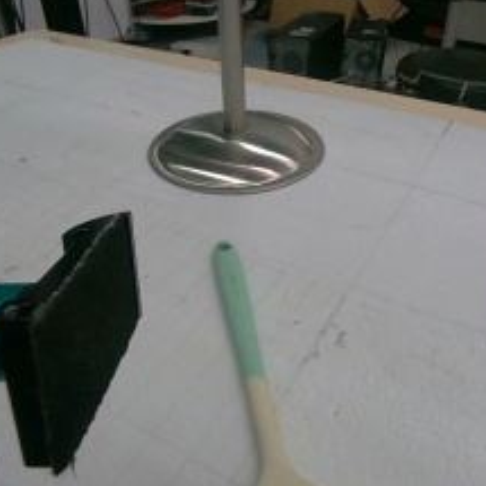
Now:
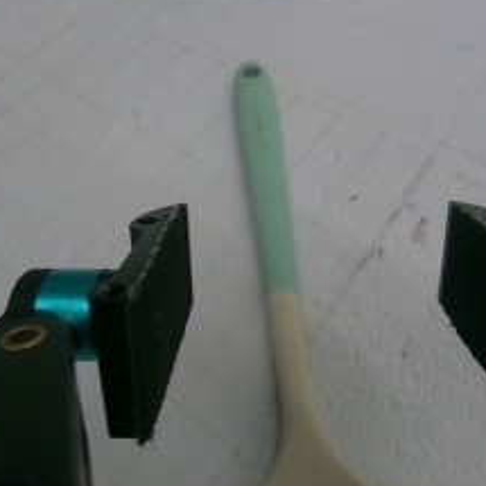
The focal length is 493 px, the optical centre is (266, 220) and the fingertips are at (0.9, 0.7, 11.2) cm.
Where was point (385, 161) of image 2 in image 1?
[315, 298]
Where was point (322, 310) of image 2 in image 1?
[281, 391]
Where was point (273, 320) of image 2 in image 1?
[251, 398]
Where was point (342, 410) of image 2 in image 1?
[300, 449]
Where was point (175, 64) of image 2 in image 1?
[171, 244]
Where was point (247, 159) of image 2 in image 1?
[225, 301]
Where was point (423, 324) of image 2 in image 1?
[347, 394]
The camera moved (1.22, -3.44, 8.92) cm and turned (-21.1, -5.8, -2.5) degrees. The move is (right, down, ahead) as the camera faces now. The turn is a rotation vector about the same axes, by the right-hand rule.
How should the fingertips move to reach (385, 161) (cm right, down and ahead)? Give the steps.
Match in image 1: (315, 298)
Lens distortion: small
Without the rotation = (315, 298) rotated by (21.1, 5.8, 2.5) degrees = (368, 117)
Parallax in y = 117 - 161 = -44 px
Pixels from centre = 117 - 220 = -103 px
Depth = (focal length * move down - pixels from centre * move ahead) / parallax = (493 * (-3.44) - (-103) * 8.92) / (-44) = (-1695.92 - (-918.76)) / (-44) = -777.16 / (-44) = 17.7 cm
Right of the camera = (x - centre x) * depth / focal length = (385 - 266) * 17.7 / 493 = 4.3 cm
Down from the camera = (y - centre y) * depth / focal length = (161 - 220) * 17.7 / 493 = -2.1 cm
Offset = (right, down, depth) - fingertips = (4.3, -2.1, 17.7) - (0.9, 0.7, 11.2) = (3.4, -2.8, 6.5) cm
Would the fingertips close on that exact spot? no
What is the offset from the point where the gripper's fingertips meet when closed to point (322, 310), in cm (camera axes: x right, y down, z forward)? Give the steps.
Match in image 1: (281, 391)
Lens distortion: small
Without the rotation = (281, 391) rotated by (21.1, 5.8, 2.5) degrees = (326, 205)
Parallax in y = 205 - 310 = -105 px
Pixels from centre = 205 - 220 = -15 px
Depth = (focal length * move down - pixels from centre * move ahead) / parallax = (493 * (-3.44) - (-15) * 8.92) / (-105) = (-1695.92 - (-133.8)) / (-105) = -1562.12 / (-105) = 14.9 cm
Right of the camera = (x - centre x) * depth / focal length = (322 - 266) * 14.9 / 493 = 1.7 cm
Down from the camera = (y - centre y) * depth / focal length = (310 - 220) * 14.9 / 493 = 2.7 cm
Offset = (right, down, depth) - fingertips = (1.7, 2.7, 14.9) - (0.9, 0.7, 11.2) = (0.8, 2.0, 3.7) cm
Would the fingertips close on that exact spot? no
